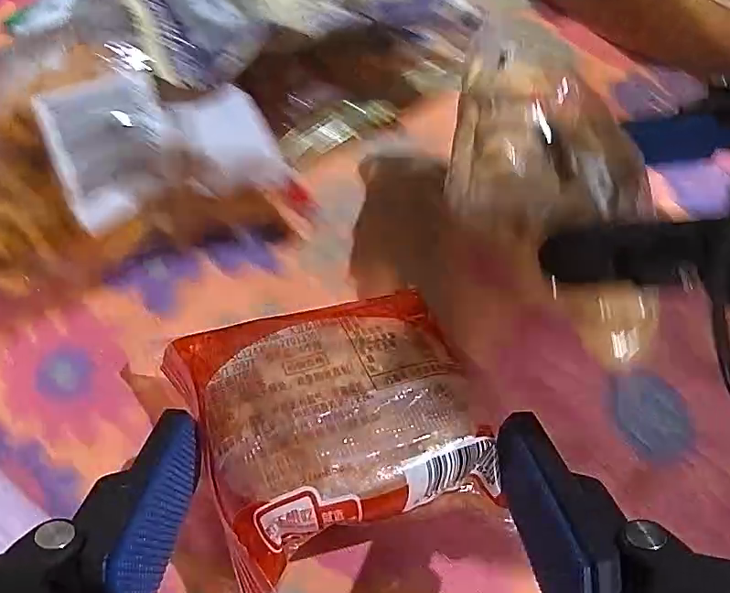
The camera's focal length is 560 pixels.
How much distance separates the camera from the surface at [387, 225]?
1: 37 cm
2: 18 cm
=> 2
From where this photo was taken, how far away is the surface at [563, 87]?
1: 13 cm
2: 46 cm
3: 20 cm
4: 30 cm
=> 1
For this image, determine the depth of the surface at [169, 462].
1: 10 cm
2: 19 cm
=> 1
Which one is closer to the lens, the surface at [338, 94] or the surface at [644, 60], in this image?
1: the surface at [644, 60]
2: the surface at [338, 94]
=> 2
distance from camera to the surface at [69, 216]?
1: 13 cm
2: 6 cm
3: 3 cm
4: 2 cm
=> 1
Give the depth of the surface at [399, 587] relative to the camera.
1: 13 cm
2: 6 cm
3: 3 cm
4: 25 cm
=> 1
